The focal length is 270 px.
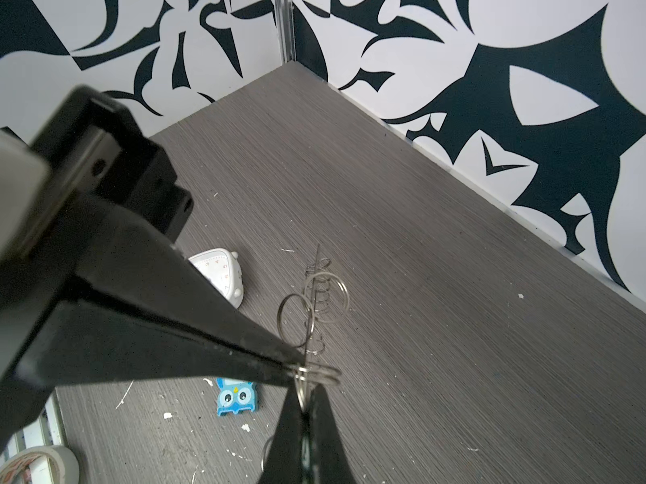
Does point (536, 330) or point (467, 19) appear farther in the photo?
point (467, 19)

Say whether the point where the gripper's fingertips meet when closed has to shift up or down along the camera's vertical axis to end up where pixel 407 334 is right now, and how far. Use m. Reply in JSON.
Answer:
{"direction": "down", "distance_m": 0.072}

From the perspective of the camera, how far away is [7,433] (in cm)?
7.1

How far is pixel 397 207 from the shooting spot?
0.497 m

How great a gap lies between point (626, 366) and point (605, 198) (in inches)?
8.31

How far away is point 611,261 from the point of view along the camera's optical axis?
0.441 m

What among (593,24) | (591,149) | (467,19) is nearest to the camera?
(593,24)

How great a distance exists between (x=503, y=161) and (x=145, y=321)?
567 mm

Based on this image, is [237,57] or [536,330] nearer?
[536,330]

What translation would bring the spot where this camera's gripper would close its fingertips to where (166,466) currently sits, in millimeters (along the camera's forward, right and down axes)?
(218, -183, 203)

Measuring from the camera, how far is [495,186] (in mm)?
519

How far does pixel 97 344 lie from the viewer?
69mm

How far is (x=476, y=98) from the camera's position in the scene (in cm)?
46.7

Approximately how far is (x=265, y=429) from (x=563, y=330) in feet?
1.384

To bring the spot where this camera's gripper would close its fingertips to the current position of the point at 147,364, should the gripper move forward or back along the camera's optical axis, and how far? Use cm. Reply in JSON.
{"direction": "back", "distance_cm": 1.7}

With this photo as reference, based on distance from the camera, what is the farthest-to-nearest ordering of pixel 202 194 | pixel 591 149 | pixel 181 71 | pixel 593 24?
pixel 181 71, pixel 202 194, pixel 591 149, pixel 593 24

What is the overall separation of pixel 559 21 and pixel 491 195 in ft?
0.813

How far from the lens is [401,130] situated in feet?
2.019

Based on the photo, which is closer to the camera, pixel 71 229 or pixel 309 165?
pixel 71 229

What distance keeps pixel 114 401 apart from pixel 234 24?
758mm

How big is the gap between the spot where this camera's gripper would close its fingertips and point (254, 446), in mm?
303

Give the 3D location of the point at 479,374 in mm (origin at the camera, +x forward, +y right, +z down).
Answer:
(366, 203, 162)

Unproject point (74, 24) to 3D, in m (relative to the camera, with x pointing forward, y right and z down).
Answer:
(0.461, -0.448, -0.370)

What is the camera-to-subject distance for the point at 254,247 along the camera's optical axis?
45.7 centimetres

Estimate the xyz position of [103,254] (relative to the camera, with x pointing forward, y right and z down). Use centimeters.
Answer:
(6.9, -6.0, 0.3)

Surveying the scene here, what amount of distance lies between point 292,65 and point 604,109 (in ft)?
2.086

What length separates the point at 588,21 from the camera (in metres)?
0.336
